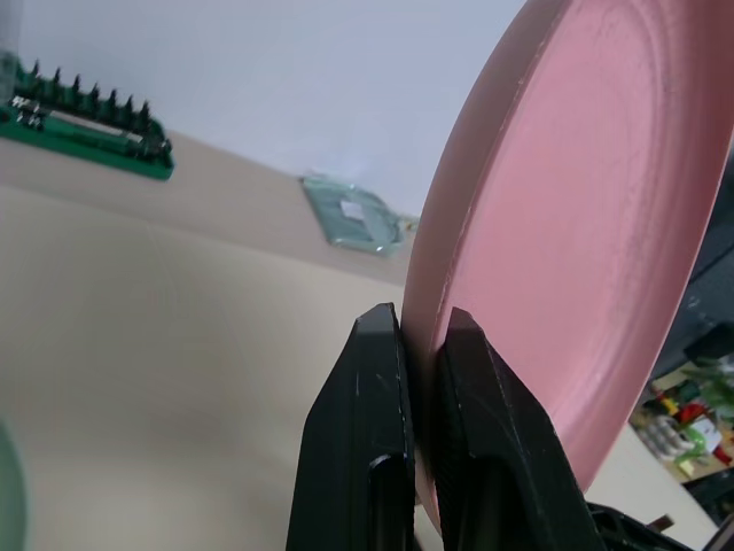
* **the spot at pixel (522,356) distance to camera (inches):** 6.2
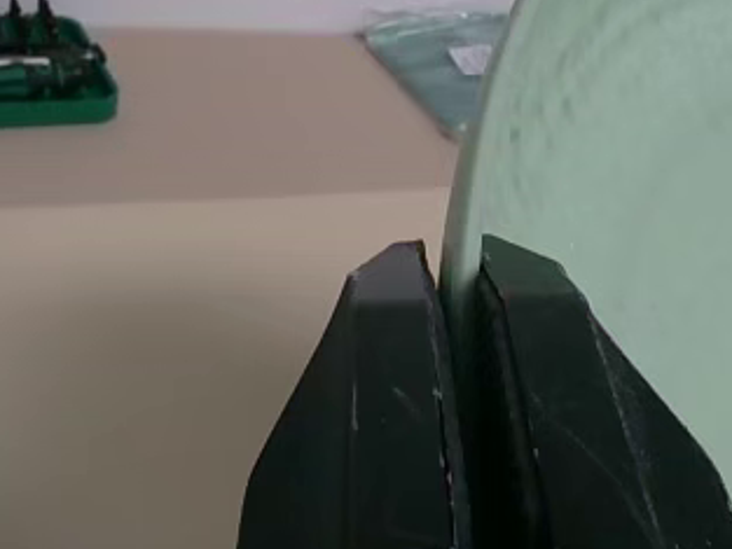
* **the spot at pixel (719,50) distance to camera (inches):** 5.7
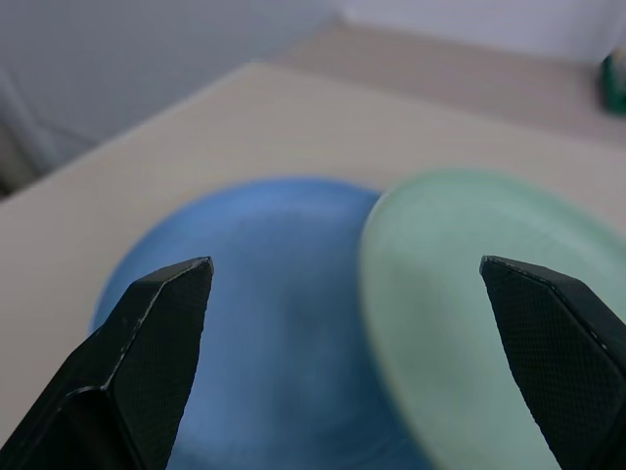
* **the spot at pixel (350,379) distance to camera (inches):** 6.4
